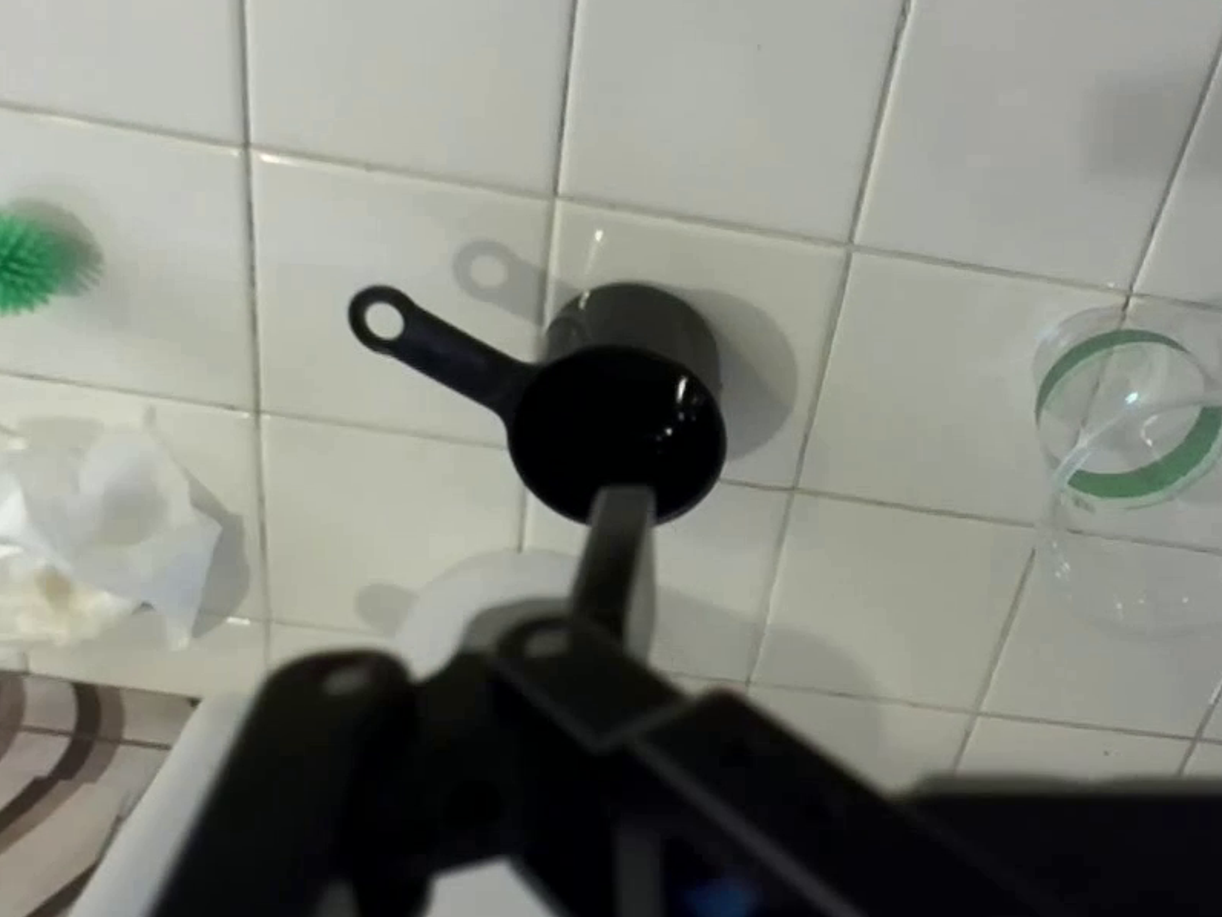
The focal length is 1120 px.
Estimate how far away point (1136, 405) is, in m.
0.449
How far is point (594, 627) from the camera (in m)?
0.121
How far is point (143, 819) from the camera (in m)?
0.386
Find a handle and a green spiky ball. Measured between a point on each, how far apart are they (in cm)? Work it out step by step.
Handle: pixel (456, 354), depth ≈ 37.6 cm
Green spiky ball: pixel (6, 262), depth ≈ 39.5 cm
Offset in the image plane ≈ 16.6 cm
Depth offset = 39.5 − 37.6 = 1.9 cm
Distance = √(offset in the image plane² + depth offset²) = √(16.6² + 1.9²) = 16.7 cm
